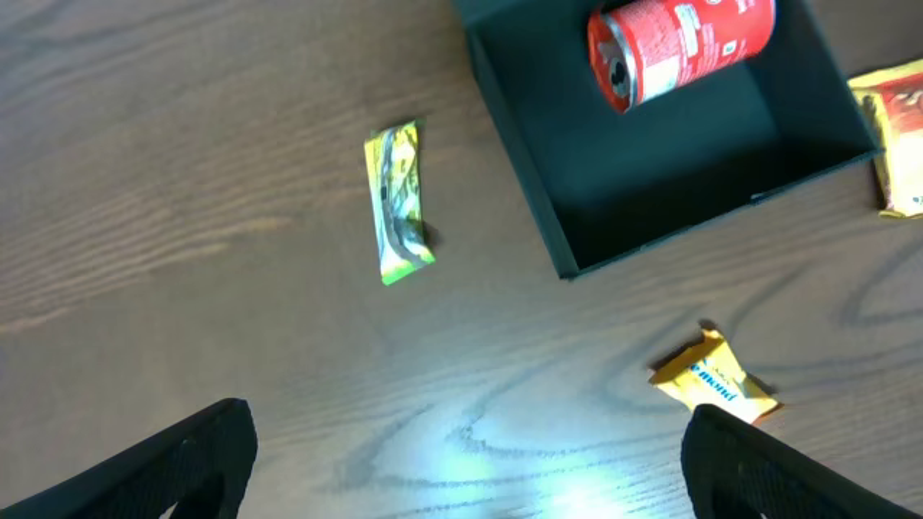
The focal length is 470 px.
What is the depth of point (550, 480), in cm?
36.2
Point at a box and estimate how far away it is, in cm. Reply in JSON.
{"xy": [632, 175], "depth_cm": 36.4}
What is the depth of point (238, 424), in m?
0.09
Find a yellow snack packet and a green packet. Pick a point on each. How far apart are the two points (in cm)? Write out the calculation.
Yellow snack packet: at (886, 88), depth ≈ 33.0 cm
Green packet: at (405, 254), depth ≈ 34.9 cm
Offset in the image plane ≈ 36.3 cm
Depth offset = 34.9 - 33.0 = 1.9 cm
Distance = √(offset in the image plane² + depth offset²) = √(36.3² + 1.9²) = 36.3 cm
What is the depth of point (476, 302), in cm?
37.5
